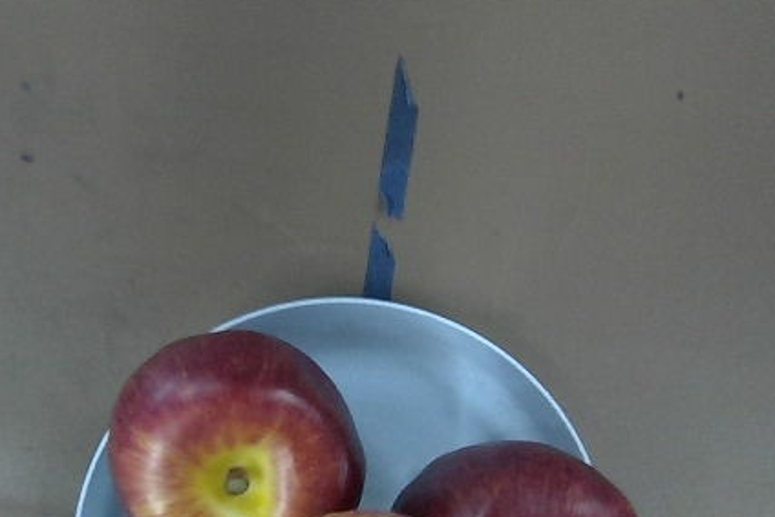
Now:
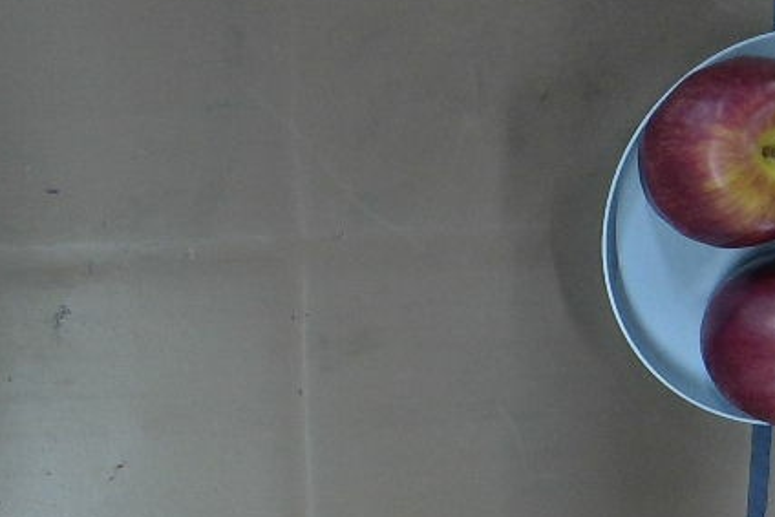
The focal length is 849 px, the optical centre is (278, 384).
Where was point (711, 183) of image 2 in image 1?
[141, 509]
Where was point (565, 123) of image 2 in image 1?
[75, 356]
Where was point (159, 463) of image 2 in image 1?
out of view
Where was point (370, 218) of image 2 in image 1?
out of view
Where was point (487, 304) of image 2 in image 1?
out of view
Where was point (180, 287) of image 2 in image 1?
out of view
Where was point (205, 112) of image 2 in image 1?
out of view
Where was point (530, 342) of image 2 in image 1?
out of view
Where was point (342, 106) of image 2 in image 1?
out of view
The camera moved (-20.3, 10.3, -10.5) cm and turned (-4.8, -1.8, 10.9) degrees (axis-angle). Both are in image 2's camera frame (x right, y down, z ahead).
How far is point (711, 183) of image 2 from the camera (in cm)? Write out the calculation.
In image 1: (141, 509)
Lens distortion: small
Without the rotation = (141, 509) rotated by (4.8, 1.8, -10.9) degrees = (188, 458)
Disparity in x = 188 - 711 = -523 px
Pixels from centre = 188 - 278 = -90 px
Depth = (focal length · move right - pixels from centre · move ahead) / disparity = (849 · (-20.3) - (-90) · (-10.5)) / (-523) = (-17234.7 - 945) / (-523) = -18179.7 / (-523) = 34.8 cm
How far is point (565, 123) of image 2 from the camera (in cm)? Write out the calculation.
In image 1: (75, 356)
Lens distortion: small
Without the rotation = (75, 356) rotated by (4.8, 1.8, -10.9) degrees = (94, 322)
Disparity in x = 94 - 565 = -471 px
Pixels from centre = 94 - 278 = -184 px
Depth = (focal length · move right - pixels from centre · move ahead) / disparity = (849 · (-20.3) - (-184) · (-10.5)) / (-471) = (-17234.7 - 1932) / (-471) = -19166.7 / (-471) = 40.7 cm
